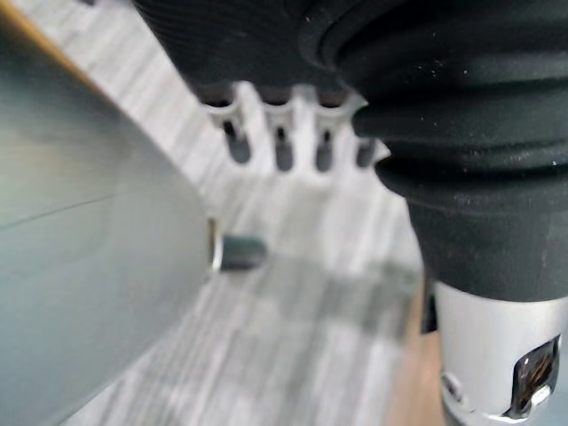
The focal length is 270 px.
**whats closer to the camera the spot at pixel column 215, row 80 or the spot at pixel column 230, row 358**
The spot at pixel column 215, row 80.

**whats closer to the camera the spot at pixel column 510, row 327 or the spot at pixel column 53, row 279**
The spot at pixel column 510, row 327.

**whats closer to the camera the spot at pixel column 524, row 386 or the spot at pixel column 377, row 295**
The spot at pixel column 524, row 386.

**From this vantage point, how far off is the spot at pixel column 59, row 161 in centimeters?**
9.1 cm.

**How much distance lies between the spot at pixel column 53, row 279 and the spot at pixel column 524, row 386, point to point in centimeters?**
14.3 cm.

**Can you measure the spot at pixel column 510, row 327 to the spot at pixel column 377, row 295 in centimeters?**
46.7 cm.

